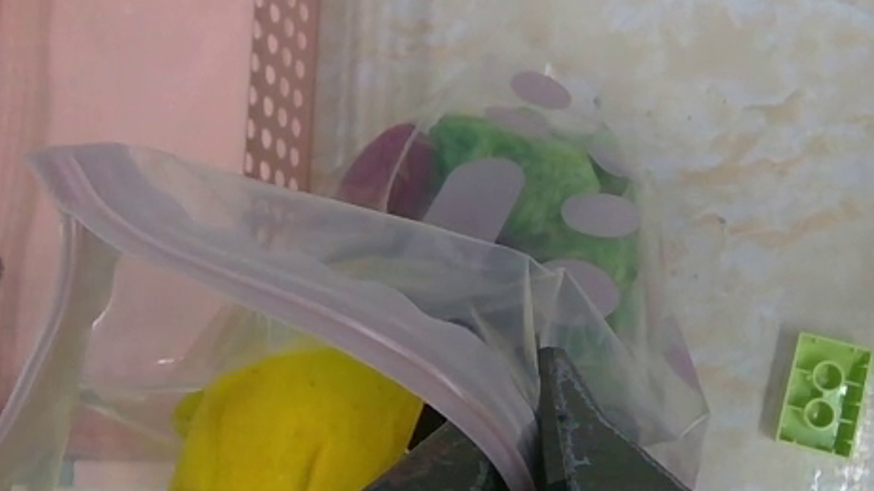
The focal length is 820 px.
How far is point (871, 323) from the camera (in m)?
0.365
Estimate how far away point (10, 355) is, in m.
0.422
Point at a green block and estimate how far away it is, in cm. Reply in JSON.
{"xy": [818, 423], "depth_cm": 34.8}
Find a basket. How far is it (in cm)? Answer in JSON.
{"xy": [65, 14], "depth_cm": 45.2}
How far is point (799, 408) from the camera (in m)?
0.348
